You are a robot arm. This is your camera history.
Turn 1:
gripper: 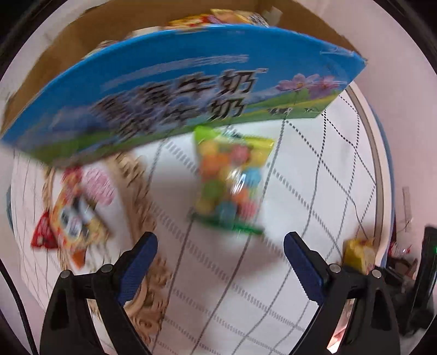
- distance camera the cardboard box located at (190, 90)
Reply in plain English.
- Looking through the camera, the cardboard box located at (190, 90) is about 8.9 centimeters away.
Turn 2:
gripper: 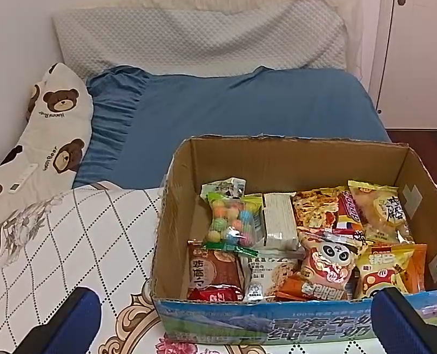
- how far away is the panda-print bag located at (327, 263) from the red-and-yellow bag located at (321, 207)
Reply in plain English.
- Between the red-and-yellow bag located at (321, 207) and the panda-print bag located at (327, 263), the distance is 11.1 centimeters.
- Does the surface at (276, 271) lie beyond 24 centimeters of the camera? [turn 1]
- No.
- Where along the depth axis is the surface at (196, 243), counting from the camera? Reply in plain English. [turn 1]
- Along the camera's viewing axis, the surface at (196, 243) is 14.4 centimeters out.
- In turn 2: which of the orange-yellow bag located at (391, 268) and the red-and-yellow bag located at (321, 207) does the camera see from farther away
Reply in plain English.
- Between the orange-yellow bag located at (391, 268) and the red-and-yellow bag located at (321, 207), the more distant from the lens is the red-and-yellow bag.
